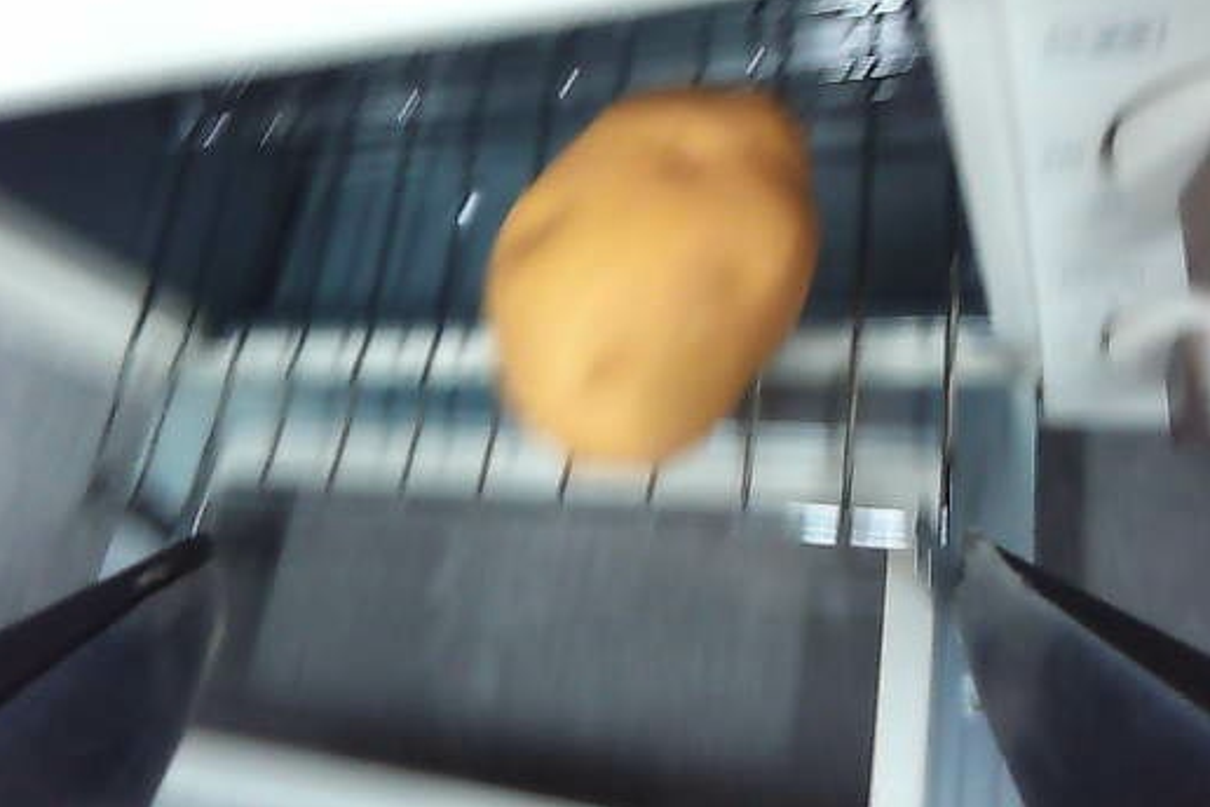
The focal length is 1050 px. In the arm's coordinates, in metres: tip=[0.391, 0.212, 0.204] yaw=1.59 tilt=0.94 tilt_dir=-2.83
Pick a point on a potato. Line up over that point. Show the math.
Potato: pixel (650, 268)
Going straight down, the gripper lands at: (834, 770)
Offset right in the image ≈ -0.003 m
Offset up in the image ≈ 0.067 m
Image right, in the arm's axes = (cos(yaw), sin(yaw)) = (cos(1.59), sin(1.59)) = (-0.019, 1.000)
Image up, in the arm's axes = (-sin(yaw), cos(yaw)) = (-1.000, -0.019)
Move = offset right · image right + offset up · image up = -0.003 · (-0.019, 1.000) + 0.067 · (-1.000, -0.019) = (-0.067, -0.004) m
Target = tip + move = (0.391, 0.212) + (-0.067, -0.004) = (0.324, 0.208) m
Distance to move = √((-0.067)² + (-0.004)²) = 0.067 m
Lined up before the move (within 0.02 m)? 0.067 ≥ 0.02, so no
